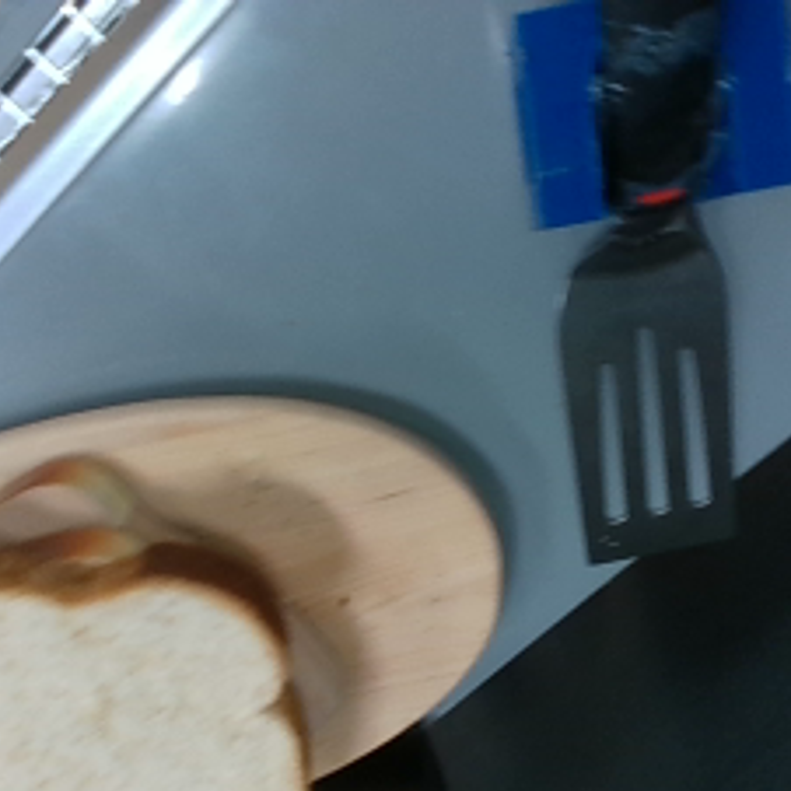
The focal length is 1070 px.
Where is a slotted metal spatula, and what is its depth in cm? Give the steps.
Pixel: (645, 327)
Endpoints: (577, 282), (724, 277)
Span in the image = √((724 − 577)² + (282 − 277)²) = 147 px
Actual span ≈ 3.6 cm
Distance from the camera = focal length × actual span ÷ span in the image = 1070 × 3.6 ÷ 147 = 26.2 cm
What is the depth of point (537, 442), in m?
0.282
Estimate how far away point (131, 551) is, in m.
0.235
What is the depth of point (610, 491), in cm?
29.0
